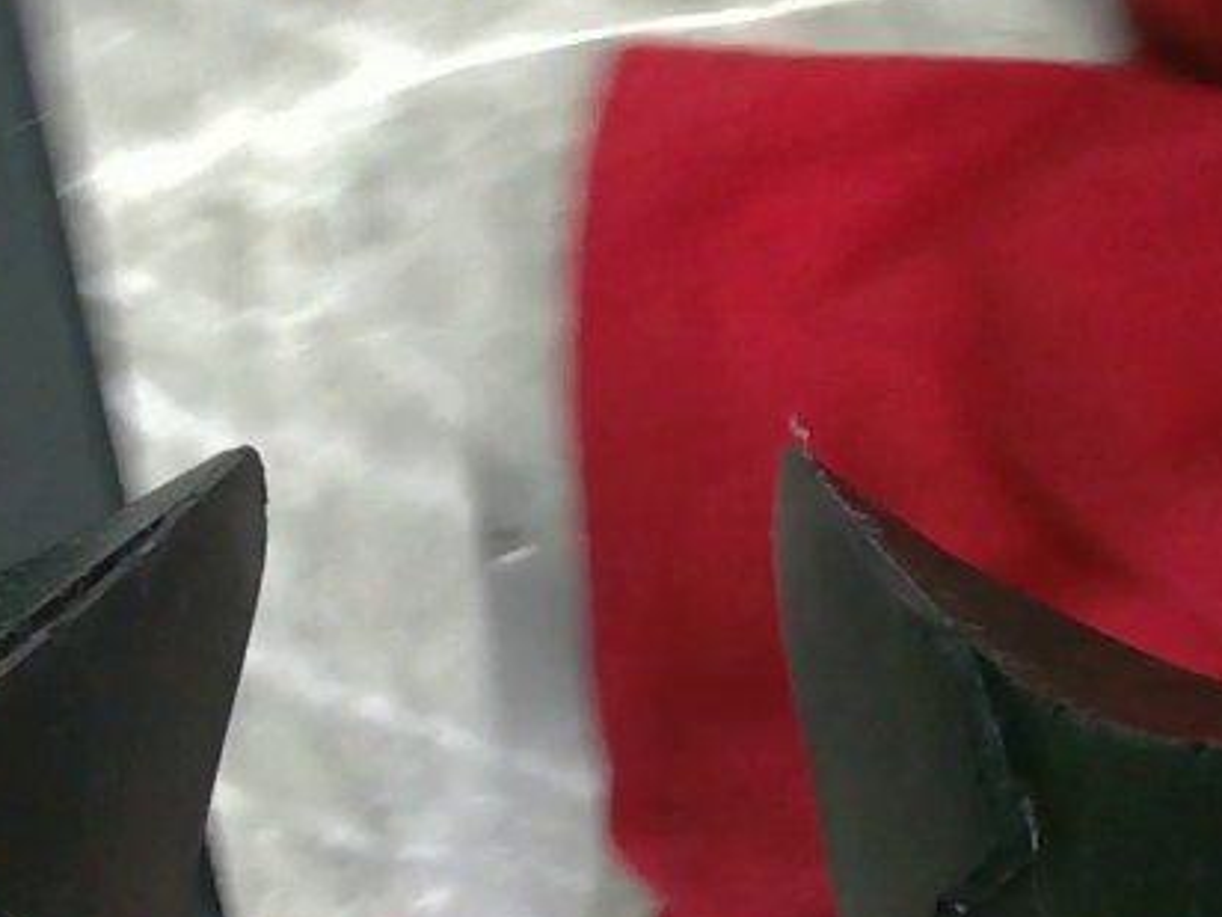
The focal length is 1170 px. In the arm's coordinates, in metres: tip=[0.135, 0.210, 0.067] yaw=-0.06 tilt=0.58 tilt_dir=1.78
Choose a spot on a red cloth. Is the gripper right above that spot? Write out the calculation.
Red cloth: at (1128, 324)
Going straight down, the gripper lands at: (577, 351)
Offset right in the picture ≈ 0.079 m
Offset up in the picture ≈ 0.016 m
Picture right, in the arm's axes = (cos(yaw), sin(yaw)) = (cos(-0.06), sin(-0.06)) = (0.998, -0.060)
Picture up, in the arm's axes = (-sin(yaw), cos(yaw)) = (0.060, 0.998)
Move = offset right × picture right + offset up × picture up = 0.079 × (0.998, -0.060) + 0.016 × (0.060, 0.998) = (0.080, 0.011) m
Target = tip + move = (0.135, 0.210) + (0.080, 0.011) = (0.215, 0.221) m
Distance to move = √(0.080² + 0.011²) = 0.081 m
Lined up (within 0.02 m)? 0.081 ≥ 0.02, so no
